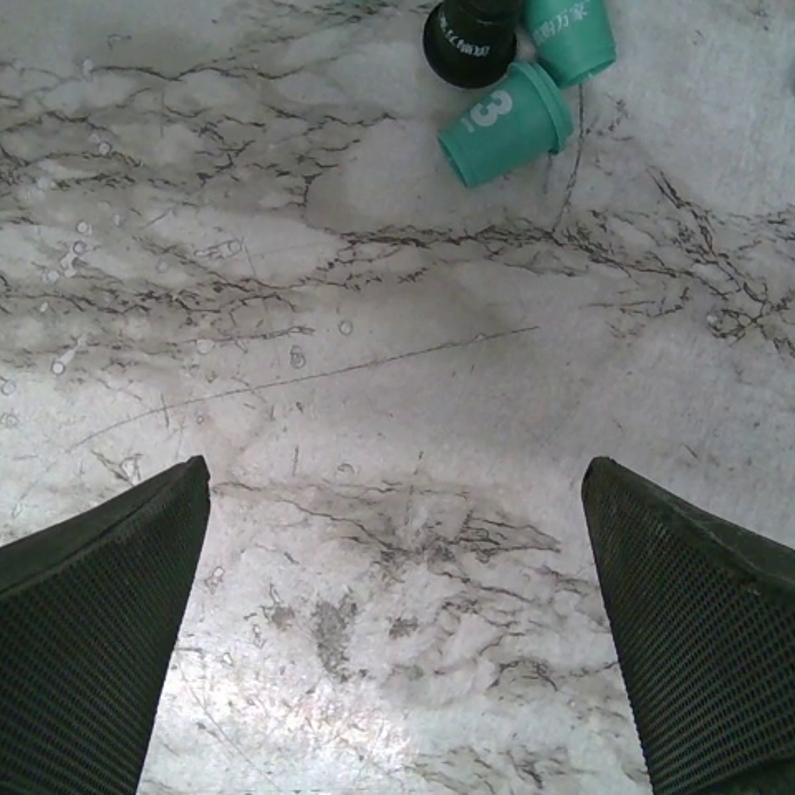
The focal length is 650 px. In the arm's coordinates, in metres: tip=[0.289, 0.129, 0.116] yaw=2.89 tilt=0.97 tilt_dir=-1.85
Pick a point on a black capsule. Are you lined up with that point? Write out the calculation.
Black capsule: at (471, 33)
Spot straight below the gripper: (383, 471)
Error right in the image ≈ 0.031 m
Error up in the image ≈ 0.155 m
Image right, in the arm's axes = (cos(yaw), sin(yaw)) = (cos(2.89), sin(2.89)) = (-0.969, 0.249)
Image up, in the arm's axes = (-sin(yaw), cos(yaw)) = (-0.249, -0.969)
Move = error right × image right + error up × image up = 0.031 × (-0.969, 0.249) + 0.155 × (-0.249, -0.969) = (-0.069, -0.142) m
New position = tip + move = (0.289, 0.129) + (-0.069, -0.142) = (0.220, -0.013) m
Length of the move = √((-0.069)² + (-0.142)²) = 0.158 m
Lined up (within 0.02 m)? 0.158 ≥ 0.02, so no
